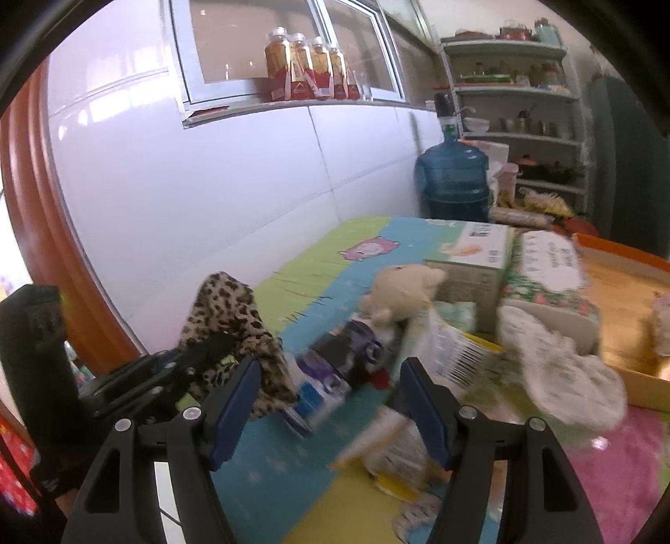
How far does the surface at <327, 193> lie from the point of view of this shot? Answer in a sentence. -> The surface at <327, 193> has a depth from the camera of 50 centimeters.
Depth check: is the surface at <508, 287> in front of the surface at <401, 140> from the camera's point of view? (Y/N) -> Y.
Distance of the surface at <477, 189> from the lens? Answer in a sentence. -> The z-distance from the camera to the surface at <477, 189> is 79 centimeters.
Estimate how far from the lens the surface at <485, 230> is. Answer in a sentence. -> The z-distance from the camera to the surface at <485, 230> is 20 centimeters.
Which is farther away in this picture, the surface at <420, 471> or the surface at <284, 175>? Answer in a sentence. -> Between the surface at <420, 471> and the surface at <284, 175>, the greater distance from the camera belongs to the surface at <284, 175>.
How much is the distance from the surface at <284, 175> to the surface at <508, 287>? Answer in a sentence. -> The 3D distance between the surface at <284, 175> and the surface at <508, 287> comes to 38 centimeters.
